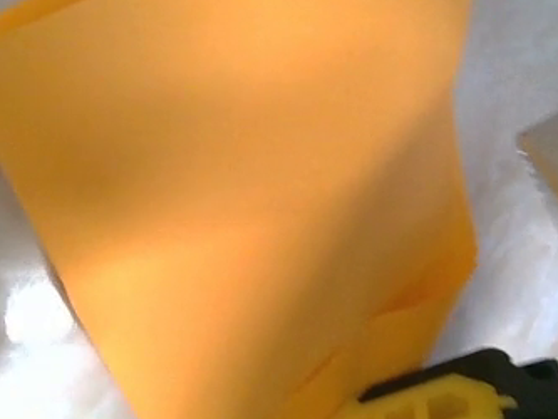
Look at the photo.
Q1. i need the depth for the spot at <372, 69>
In inches, please. A rough figure will do.
A1. approximately 5 inches

Q2. Say how far the spot at <61, 205> is from the spot at <418, 354>. In inches, please. A rough figure will do.
A2. approximately 4 inches

Q3. How much farther than the spot at <461, 49> is the spot at <418, 354> from the camera? In inches, please. A rough figure will do.
A3. approximately 1 inch

Q4. If I'm looking through this camera, how far away is the spot at <61, 205>? In inches, please. A rough figure will do.
A4. approximately 4 inches

Q5. Along the viewing direction, how far away is the spot at <56, 136>? In inches, please. A rough figure will do.
A5. approximately 4 inches

Q6. How far off is the spot at <148, 267> from whoever took this picture? In inches, please. A rough figure will do.
A6. approximately 4 inches

Q7. Say the depth of the spot at <31, 381>. In inches, please. A rough figure will do.
A7. approximately 4 inches

